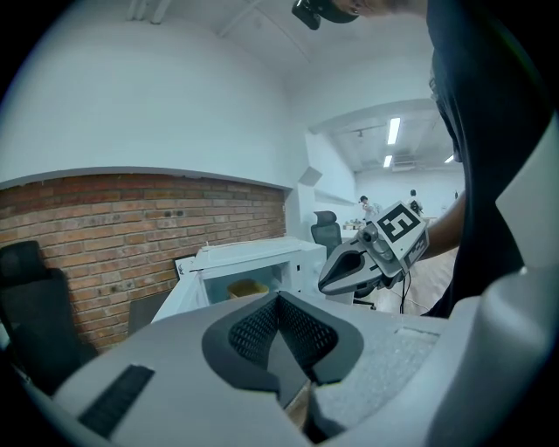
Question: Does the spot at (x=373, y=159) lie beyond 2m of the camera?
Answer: yes

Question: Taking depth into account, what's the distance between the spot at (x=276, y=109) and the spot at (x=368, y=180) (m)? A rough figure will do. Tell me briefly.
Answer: Looks like 5.5m.

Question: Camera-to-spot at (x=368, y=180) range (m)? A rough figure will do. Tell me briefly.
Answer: 5.0m or so.

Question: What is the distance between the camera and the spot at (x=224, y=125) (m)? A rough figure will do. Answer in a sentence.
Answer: I'd estimate 0.7m.

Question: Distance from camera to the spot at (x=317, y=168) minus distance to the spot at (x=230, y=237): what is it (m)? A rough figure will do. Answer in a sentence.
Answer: The spot at (x=317, y=168) is 0.5m farther back.

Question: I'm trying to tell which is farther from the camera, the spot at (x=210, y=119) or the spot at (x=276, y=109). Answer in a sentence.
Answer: That would be the spot at (x=276, y=109).

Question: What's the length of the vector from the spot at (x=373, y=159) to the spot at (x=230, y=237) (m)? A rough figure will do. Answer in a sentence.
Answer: I'd say 6.1m.

